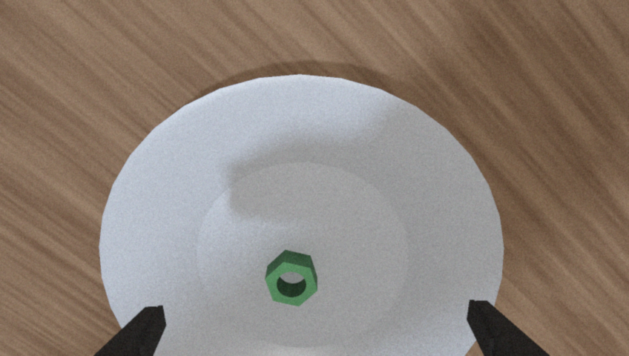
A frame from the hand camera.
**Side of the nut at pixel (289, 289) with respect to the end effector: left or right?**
left

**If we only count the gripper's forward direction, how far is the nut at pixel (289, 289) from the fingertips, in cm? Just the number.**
5.3

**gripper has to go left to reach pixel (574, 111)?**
Nope

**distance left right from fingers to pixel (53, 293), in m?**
left: 0.118

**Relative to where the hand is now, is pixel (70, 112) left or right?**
left

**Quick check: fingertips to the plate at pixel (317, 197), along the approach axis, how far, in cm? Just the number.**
5.9

